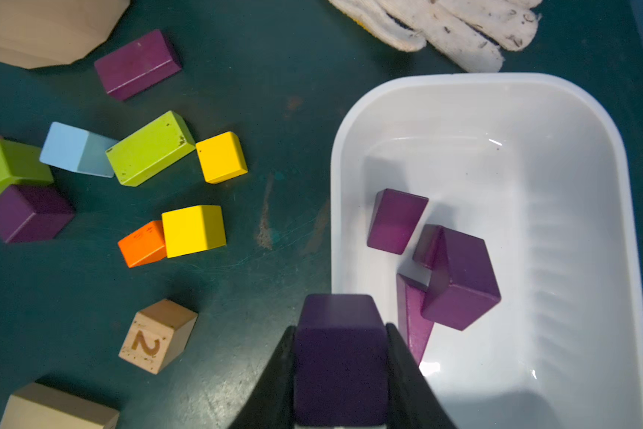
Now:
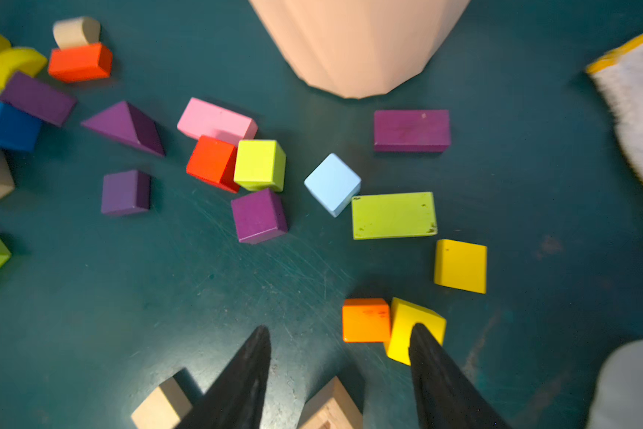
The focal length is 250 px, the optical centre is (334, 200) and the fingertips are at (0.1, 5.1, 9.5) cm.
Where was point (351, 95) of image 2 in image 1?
[72, 59]
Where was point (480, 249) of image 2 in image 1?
[226, 136]
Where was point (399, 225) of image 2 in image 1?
[154, 152]
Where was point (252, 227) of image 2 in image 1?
[12, 226]
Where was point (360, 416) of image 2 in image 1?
[192, 314]
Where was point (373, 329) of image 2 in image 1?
[148, 245]
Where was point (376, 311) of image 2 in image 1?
[145, 230]
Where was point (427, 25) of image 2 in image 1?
out of view
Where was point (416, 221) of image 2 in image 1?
[167, 141]
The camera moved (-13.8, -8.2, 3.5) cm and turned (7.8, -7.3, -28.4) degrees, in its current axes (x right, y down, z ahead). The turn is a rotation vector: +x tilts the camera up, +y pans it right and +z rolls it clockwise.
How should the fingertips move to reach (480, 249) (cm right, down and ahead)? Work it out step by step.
Same point in image 1: (226, 136)
Lens distortion: small
With the camera's turn undone = (226, 136) rotated by (-7.8, 7.3, 28.4) degrees = (296, 139)
Parallax in x = 296 - 480 = -184 px
Pixels from centre = 296 - 334 = -38 px
Depth = (focal length * move right - pixels from centre * move ahead) / parallax = (250 * (-13.8) - (-38) * 3.5) / (-184) = (-3450 - (-133)) / (-184) = -3317 / (-184) = 18.0 cm
Right of the camera ≈ 10.6 cm
Down from the camera ≈ 3.3 cm
Offset = (right, down, depth) - fingertips = (10.6, 3.3, 18.0) - (0.1, 5.1, 9.5) = (10.5, -1.8, 8.5) cm
Would the fingertips close on that exact spot? no
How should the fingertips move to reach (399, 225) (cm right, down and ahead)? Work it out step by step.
Same point in image 1: (154, 152)
Lens distortion: small
With the camera's turn undone = (154, 152) rotated by (-7.8, 7.3, 28.4) degrees = (234, 123)
Parallax in x = 234 - 399 = -165 px
Pixels from centre = 234 - 334 = -100 px
Depth = (focal length * move right - pixels from centre * move ahead) / parallax = (250 * (-13.8) - (-100) * 3.5) / (-165) = (-3450 - (-350)) / (-165) = -3100 / (-165) = 18.8 cm
Right of the camera ≈ 4.9 cm
Down from the camera ≈ 1.7 cm
Offset = (right, down, depth) - fingertips = (4.9, 1.7, 18.8) - (0.1, 5.1, 9.5) = (4.8, -3.4, 9.3) cm
Would the fingertips close on that exact spot? no
